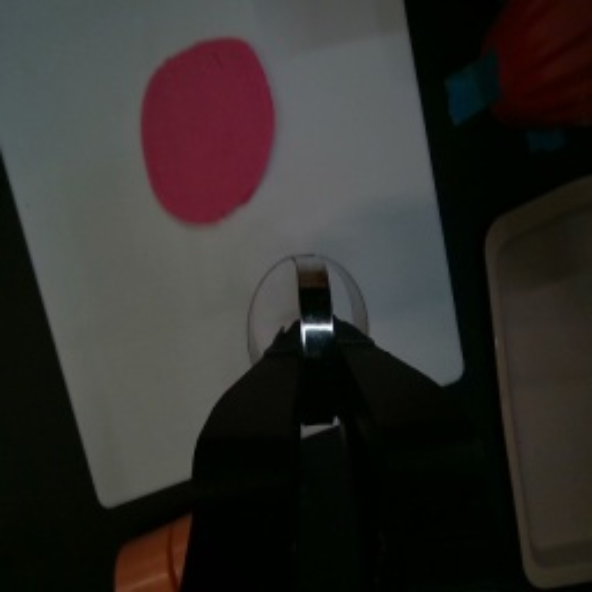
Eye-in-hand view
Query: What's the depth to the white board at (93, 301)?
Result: 22.6 centimeters
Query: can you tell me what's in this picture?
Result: a black gripper holds a shiny metal handle attached to a round cutter over a white board with a flat pink piece on it, with a pale tray, an orange object and something red with blue tape around the edges.
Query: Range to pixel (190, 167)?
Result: 21.8 centimeters
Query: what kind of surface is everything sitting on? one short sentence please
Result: there's a white board lying on a dark, nearly black surface.
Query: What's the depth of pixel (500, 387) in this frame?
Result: 24.7 centimeters
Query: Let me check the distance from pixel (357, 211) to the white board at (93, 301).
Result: 17.1 centimeters
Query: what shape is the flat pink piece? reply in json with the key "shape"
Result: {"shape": "oval"}
